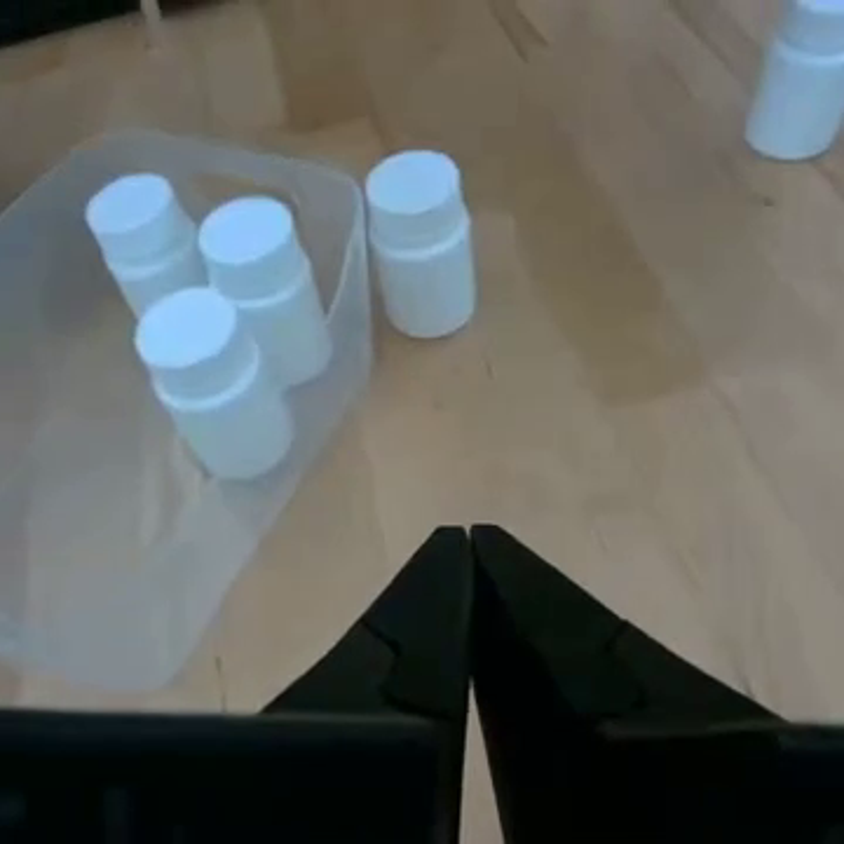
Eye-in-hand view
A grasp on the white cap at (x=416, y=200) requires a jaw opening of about 34 mm.
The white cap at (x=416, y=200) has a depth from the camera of 281 mm.
